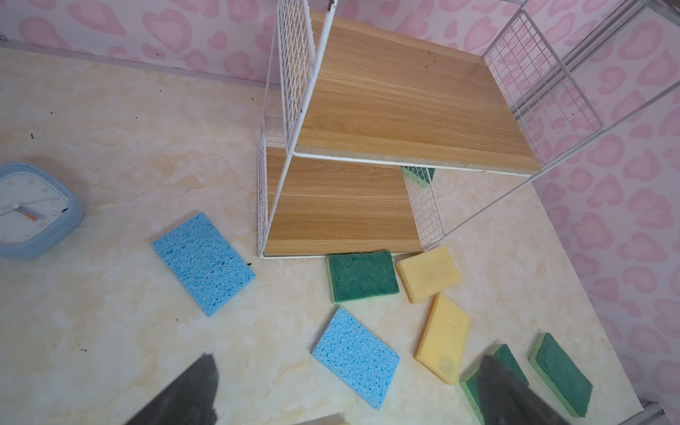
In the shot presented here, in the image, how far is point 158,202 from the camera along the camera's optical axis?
411 millimetres

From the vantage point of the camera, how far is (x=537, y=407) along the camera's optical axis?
2.74 inches

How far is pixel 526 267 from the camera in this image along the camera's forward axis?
611mm

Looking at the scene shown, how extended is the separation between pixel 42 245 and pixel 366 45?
1.420ft

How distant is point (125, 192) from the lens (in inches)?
15.82

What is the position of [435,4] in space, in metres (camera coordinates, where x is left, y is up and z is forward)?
(-0.185, 0.378, 0.533)

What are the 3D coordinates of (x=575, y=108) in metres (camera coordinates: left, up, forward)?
(-0.612, 0.253, 0.704)

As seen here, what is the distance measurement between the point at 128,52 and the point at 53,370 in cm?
47.9

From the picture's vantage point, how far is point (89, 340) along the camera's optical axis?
32.2cm

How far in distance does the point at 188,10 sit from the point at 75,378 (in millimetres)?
512

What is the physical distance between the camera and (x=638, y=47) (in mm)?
604

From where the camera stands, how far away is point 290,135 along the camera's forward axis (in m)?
0.227

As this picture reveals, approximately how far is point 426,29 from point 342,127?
1.544 ft

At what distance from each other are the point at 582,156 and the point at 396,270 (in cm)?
60.6

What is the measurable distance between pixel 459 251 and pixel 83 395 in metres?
0.593

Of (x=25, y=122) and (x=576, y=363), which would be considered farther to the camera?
(x=576, y=363)

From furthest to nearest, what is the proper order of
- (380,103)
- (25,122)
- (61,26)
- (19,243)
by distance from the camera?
(61,26)
(25,122)
(19,243)
(380,103)

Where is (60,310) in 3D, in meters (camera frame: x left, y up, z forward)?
(0.321, -0.106, 0.325)

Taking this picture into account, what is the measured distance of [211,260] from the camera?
387 millimetres

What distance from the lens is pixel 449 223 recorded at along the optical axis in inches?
23.28

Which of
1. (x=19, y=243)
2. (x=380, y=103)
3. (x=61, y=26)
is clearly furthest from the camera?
(x=61, y=26)

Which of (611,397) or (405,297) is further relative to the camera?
(611,397)

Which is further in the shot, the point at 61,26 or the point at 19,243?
the point at 61,26
